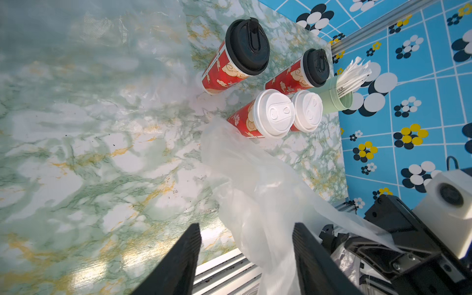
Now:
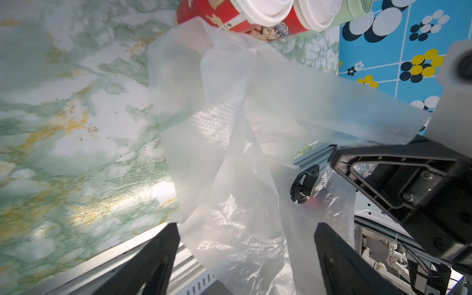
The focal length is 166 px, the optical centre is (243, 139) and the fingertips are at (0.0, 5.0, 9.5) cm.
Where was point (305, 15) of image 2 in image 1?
[298, 126]
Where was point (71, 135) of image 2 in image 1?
[165, 195]
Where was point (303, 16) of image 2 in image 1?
[297, 127]
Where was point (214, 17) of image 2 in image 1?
[249, 133]
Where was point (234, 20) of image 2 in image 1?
[259, 135]
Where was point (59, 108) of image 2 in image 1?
[162, 180]
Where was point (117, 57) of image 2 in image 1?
[192, 148]
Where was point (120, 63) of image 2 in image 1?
[193, 152]
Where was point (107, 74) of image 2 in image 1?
[187, 158]
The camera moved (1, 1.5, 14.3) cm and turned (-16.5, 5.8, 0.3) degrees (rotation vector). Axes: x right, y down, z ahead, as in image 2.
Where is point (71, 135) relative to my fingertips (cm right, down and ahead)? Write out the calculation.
Match in image 1: (165, 195)
Lens distortion: small
With the camera's turn undone = (165, 195) rotated by (16.5, -5.8, -0.3) degrees = (148, 147)
Disparity in x = 148 - 71 = 77 px
Pixels from centre = 148 - 243 = -95 px
Depth = (focal length * move right - pixels from centre * move ahead) / disparity = (166 * 1 - (-95) * 14.3) / 77 = (166 - (-1358.5)) / 77 = 1524.5 / 77 = 19.8 cm
Right of the camera ~ -20.7 cm
Down from the camera ~ -0.4 cm
Offset = (right, down, depth) - fingertips = (-20.7, -0.4, 19.8) - (0.0, 5.0, 9.5) = (-20.7, -5.4, 10.3) cm
Would closing now pinch that exact spot? no
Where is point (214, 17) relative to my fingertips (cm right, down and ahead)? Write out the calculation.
Match in image 1: (249, 133)
Lens distortion: small, but non-square pixels can throw off triangulation
Depth ~ 18.0 cm
Right of the camera ~ -3.2 cm
Down from the camera ~ -12.4 cm
Offset = (right, down, depth) - fingertips = (-3.2, -12.4, 18.0) - (0.0, 5.0, 9.5) = (-3.2, -17.4, 8.5) cm
Would closing now pinch that exact spot? no
